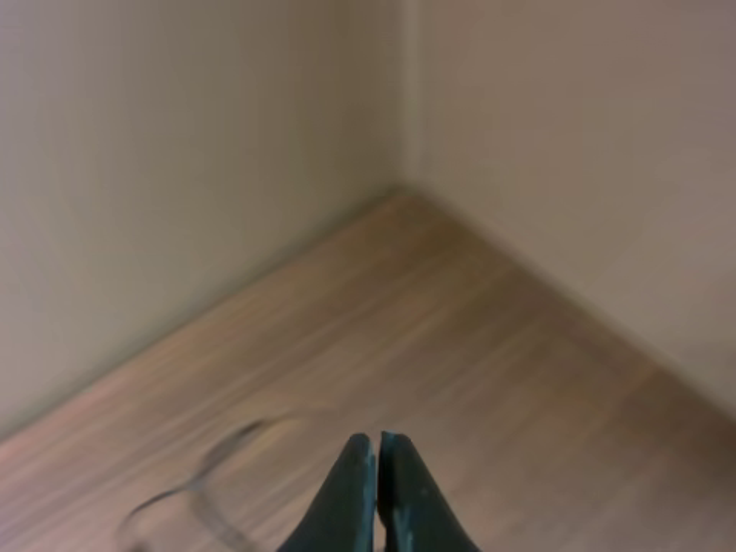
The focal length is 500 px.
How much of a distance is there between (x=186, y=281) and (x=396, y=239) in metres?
0.264

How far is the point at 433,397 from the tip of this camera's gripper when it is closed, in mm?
433

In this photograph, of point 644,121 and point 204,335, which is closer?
point 644,121

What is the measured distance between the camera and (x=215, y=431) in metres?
0.509

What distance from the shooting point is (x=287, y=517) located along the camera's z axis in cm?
45.1

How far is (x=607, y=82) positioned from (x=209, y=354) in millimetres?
479

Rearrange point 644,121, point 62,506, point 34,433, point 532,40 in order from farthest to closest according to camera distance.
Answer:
1. point 34,433
2. point 62,506
3. point 532,40
4. point 644,121

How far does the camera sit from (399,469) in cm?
7.7

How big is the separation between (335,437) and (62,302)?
295 millimetres

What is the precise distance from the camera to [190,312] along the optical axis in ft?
1.968

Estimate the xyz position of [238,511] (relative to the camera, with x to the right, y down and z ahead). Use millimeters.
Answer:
(-119, 216, 458)

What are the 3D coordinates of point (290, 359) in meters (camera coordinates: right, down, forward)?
(-0.086, 0.093, 0.556)

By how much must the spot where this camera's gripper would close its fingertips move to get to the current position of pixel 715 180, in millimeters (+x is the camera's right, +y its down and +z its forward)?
(261, -107, 271)

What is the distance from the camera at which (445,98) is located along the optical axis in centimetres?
55.4

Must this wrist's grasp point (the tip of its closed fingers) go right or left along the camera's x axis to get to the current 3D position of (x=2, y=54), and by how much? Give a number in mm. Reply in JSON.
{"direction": "left", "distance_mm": 252}

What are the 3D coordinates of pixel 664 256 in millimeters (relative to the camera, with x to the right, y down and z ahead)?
(270, -17, 443)

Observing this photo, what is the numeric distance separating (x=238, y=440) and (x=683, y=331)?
45.0cm

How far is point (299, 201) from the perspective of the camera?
23.93 inches

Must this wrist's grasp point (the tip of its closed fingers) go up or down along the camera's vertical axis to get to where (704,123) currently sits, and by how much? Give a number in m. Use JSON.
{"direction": "up", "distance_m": 0.145}

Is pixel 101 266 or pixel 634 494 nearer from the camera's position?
pixel 634 494

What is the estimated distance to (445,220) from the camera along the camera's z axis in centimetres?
67.4

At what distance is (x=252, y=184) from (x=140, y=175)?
121 millimetres

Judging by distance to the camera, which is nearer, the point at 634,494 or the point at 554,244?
the point at 634,494

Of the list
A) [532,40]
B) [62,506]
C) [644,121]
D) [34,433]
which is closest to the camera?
[644,121]

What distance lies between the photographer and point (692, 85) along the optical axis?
0.344 metres

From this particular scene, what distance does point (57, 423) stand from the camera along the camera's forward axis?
1.731 feet

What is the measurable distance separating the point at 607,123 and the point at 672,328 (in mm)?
215
